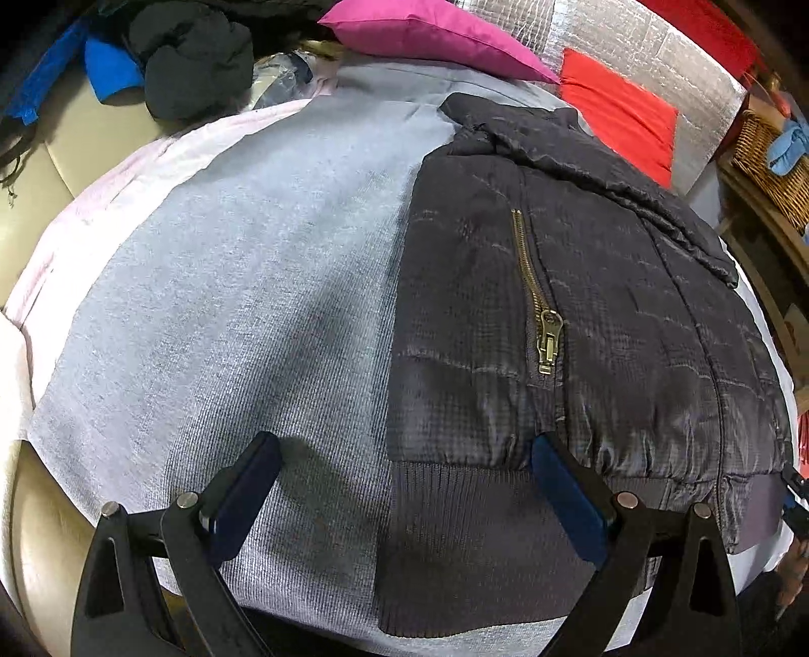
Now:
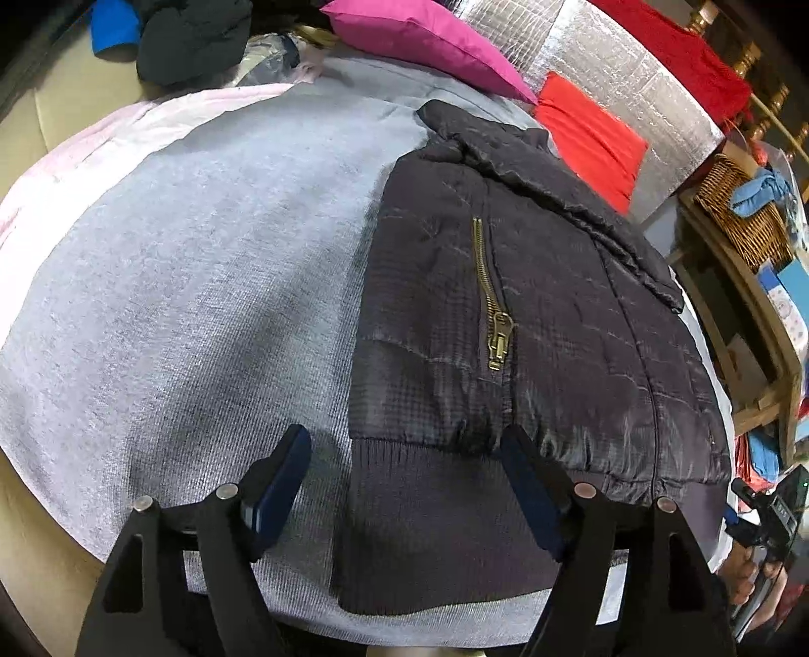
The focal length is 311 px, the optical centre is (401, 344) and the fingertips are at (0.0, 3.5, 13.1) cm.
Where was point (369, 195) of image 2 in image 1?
[399, 199]
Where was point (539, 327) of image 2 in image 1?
[590, 322]
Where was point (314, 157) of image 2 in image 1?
[338, 169]
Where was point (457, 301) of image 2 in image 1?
[500, 303]
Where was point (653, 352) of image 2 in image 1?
[713, 334]
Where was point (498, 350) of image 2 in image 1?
[548, 352]
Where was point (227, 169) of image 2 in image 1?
[252, 193]
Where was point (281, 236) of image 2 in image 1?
[308, 253]
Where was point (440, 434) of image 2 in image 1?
[484, 451]
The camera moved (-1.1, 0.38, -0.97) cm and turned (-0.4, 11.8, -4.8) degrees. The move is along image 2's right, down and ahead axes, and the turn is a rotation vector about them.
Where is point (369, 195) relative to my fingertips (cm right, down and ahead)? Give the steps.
Match in image 1: (399, 199)
Lens distortion: too large to triangulate
Depth ≈ 20.1 cm
Right of the camera ≈ -2.2 cm
Down from the camera ≈ -10.5 cm
Offset = (right, down, depth) - fingertips = (-2.2, -10.5, 20.1) - (0.0, 3.5, 13.1) = (-2.2, -14.0, 7.0) cm
Between the fingers? no
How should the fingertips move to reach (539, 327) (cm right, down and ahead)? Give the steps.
Match in image 1: (590, 322)
Lens distortion: too large to triangulate
Depth ≈ 16.3 cm
Right of the camera ≈ 7.8 cm
Down from the camera ≈ -0.9 cm
Offset = (right, down, depth) - fingertips = (7.8, -0.9, 16.3) - (0.0, 3.5, 13.1) = (7.8, -4.4, 3.2) cm
Between the fingers? no
